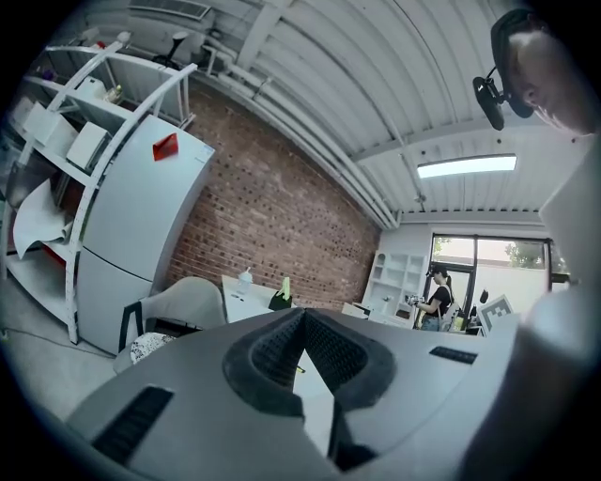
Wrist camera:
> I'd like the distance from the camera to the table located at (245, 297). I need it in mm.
899
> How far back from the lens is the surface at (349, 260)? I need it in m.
2.521
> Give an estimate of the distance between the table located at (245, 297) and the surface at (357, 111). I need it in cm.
221.8
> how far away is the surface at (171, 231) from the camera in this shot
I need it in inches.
25.3
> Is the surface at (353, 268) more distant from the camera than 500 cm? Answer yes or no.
no
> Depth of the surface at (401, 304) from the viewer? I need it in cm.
212.3
